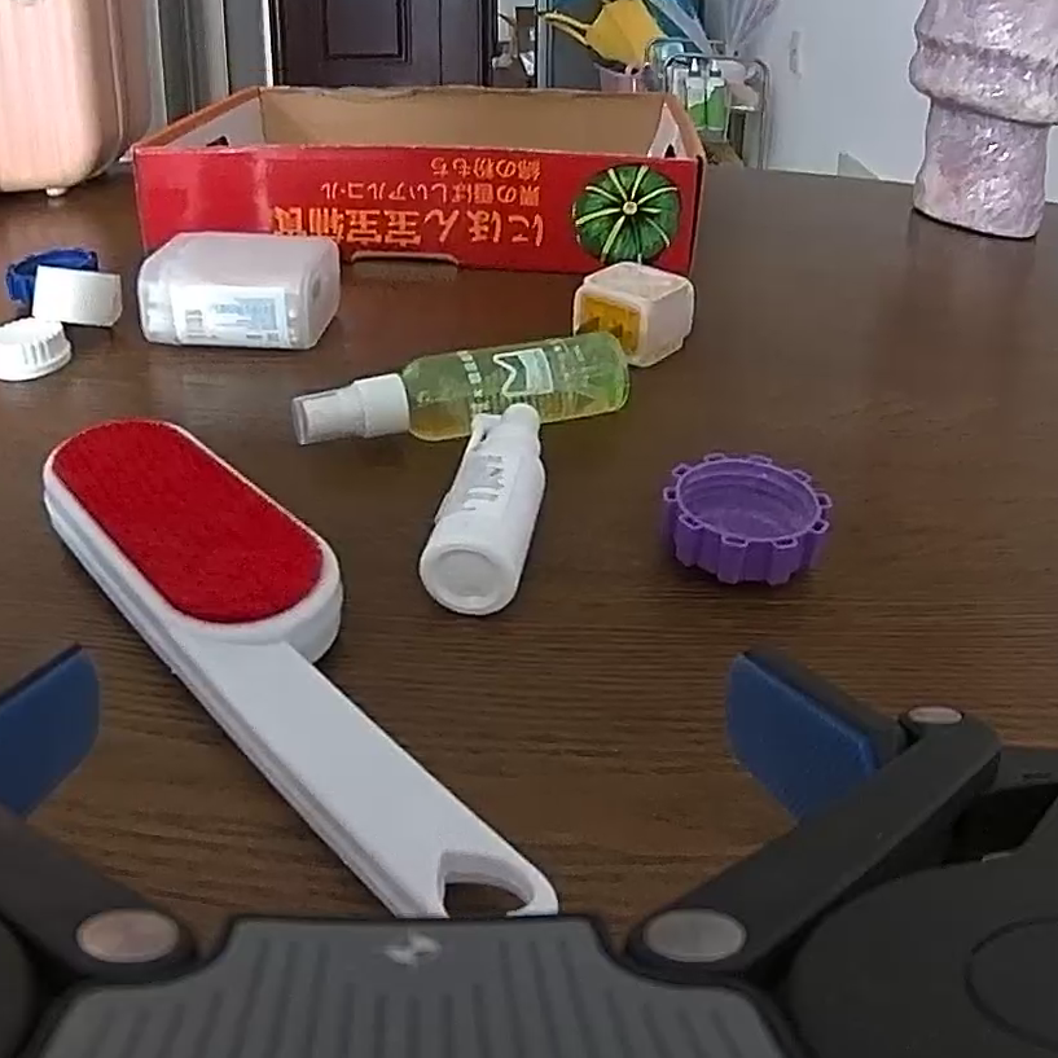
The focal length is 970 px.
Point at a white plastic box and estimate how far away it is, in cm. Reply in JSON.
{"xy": [240, 292], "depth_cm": 42.0}
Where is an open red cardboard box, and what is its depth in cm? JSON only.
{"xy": [415, 211], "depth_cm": 51.5}
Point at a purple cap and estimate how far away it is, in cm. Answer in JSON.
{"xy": [745, 518], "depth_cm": 28.4}
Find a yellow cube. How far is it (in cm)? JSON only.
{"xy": [635, 311], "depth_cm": 40.3}
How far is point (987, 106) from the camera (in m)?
0.565
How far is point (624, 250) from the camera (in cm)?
50.5
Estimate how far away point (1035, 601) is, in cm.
26.3
